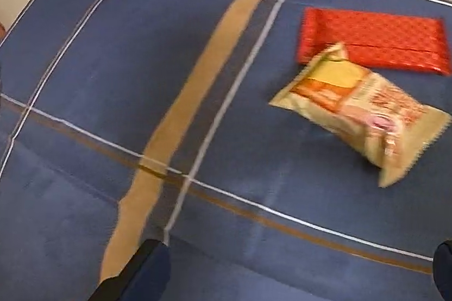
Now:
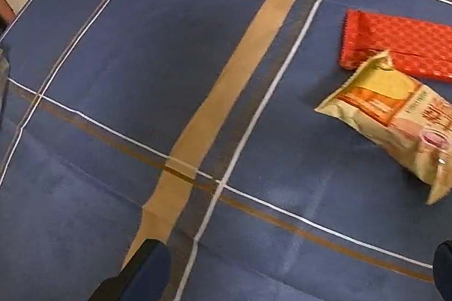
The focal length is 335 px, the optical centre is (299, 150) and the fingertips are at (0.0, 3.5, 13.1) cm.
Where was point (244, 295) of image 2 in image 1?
[210, 283]
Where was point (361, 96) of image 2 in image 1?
[311, 88]
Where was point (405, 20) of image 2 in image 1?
[362, 13]
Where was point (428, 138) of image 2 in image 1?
[375, 122]
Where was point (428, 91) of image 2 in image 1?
[377, 78]
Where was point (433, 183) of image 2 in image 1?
[384, 166]
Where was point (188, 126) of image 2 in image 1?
[159, 126]
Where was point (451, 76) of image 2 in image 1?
[407, 64]
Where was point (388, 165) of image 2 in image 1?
[344, 152]
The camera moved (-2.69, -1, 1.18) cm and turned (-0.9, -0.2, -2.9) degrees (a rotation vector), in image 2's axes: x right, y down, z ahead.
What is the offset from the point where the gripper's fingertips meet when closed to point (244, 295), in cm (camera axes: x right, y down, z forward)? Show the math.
Same point in image 1: (210, 283)
Lens distortion: too large to triangulate
Depth ≈ 19.0 cm
Right of the camera ≈ -3.4 cm
Down from the camera ≈ 8.9 cm
Offset = (right, down, depth) − fingertips = (-3.4, 8.9, 19.0) − (0.0, 3.5, 13.1) = (-3.4, 5.4, 5.9) cm
Between the fingers? no
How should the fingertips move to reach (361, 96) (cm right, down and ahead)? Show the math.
Same point in image 1: (311, 88)
Lens distortion: small
Without the rotation = (311, 88) rotated by (0.9, 0.2, 2.9) degrees = (315, 83)
Disparity in x = 315 − 361 = -46 px
Pixels from centre = 315 − 299 = 16 px
Depth = (focal length × move right − pixels from centre × move ahead) ÷ disparity = (335 × (-2.69) − 16 × 1.18) ÷ (-46) = (-901.15 − 18.88) ÷ (-46) = -920.03 ÷ (-46) = 20.0 cm
Right of the camera = (x − centre x) × depth ÷ focal length = (361 − 299) × 20.0 ÷ 335 = 3.7 cm
Down from the camera = (y − centre y) × depth ÷ focal length = (96 − 150) × 20.0 ÷ 335 = -3.2 cm
Offset = (right, down, depth) − fingertips = (3.7, -3.2, 20.0) − (0.0, 3.5, 13.1) = (3.7, -6.7, 6.9) cm
Between the fingers? no
